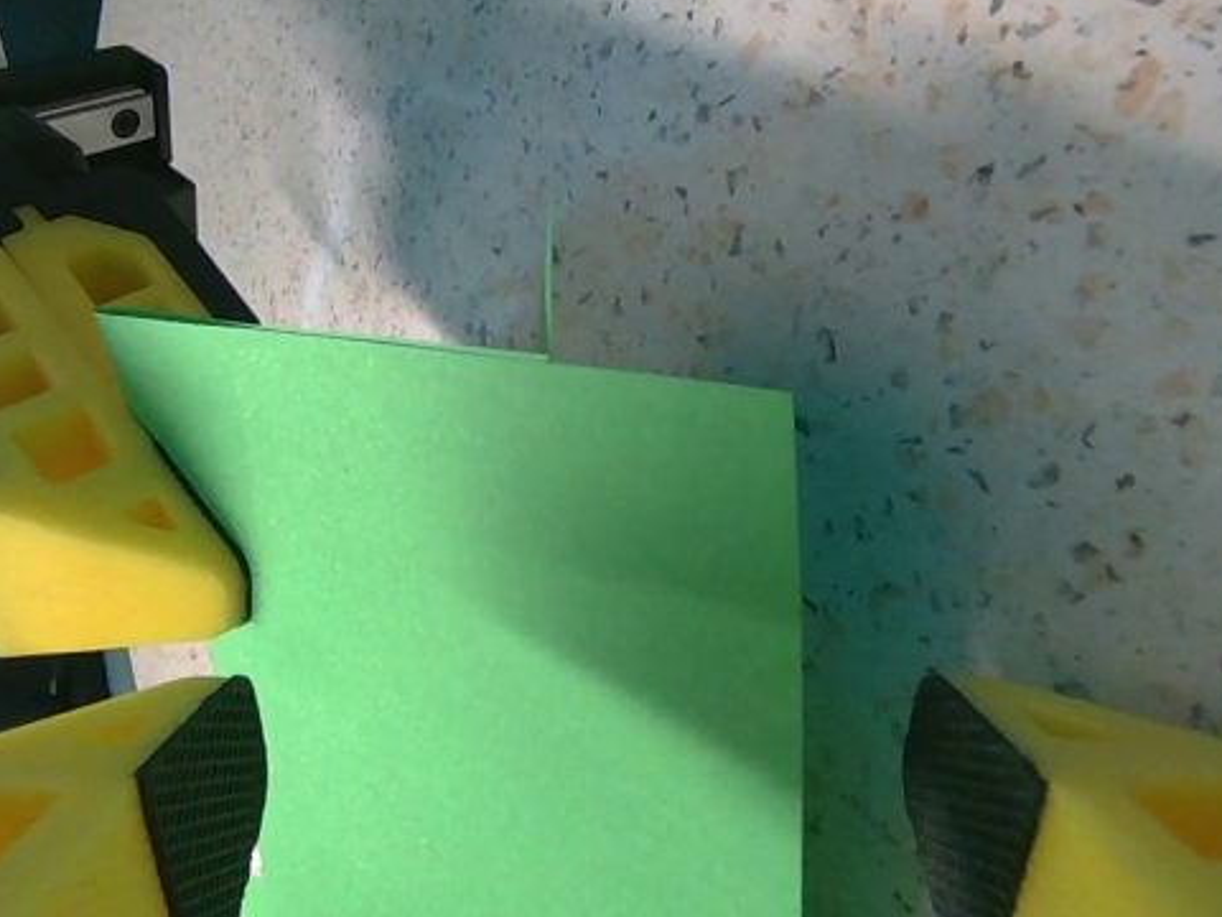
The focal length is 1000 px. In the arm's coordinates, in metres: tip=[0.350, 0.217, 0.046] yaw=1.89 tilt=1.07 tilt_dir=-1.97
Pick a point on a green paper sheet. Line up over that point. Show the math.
Green paper sheet: pixel (523, 640)
Where the gripper would land: (641, 717)
Offset right in the picture ≈ -0.012 m
Offset up in the picture ≈ 0.007 m
Picture right, in the arm's axes = (cos(yaw), sin(yaw)) = (cos(1.89), sin(1.89)) = (-0.314, 0.949)
Picture up, in the arm's axes = (-sin(yaw), cos(yaw)) = (-0.949, -0.314)
Move = offset right × picture right + offset up × picture up = -0.012 × (-0.314, 0.949) + 0.007 × (-0.949, -0.314) = (-0.003, -0.014) m
Target = tip + move = (0.350, 0.217) + (-0.003, -0.014) = (0.347, 0.203) m
Length of the move = √((-0.003)² + (-0.014)²) = 0.014 m
Already lined up (within 0.02 m)? 0.014 < 0.02, so yes
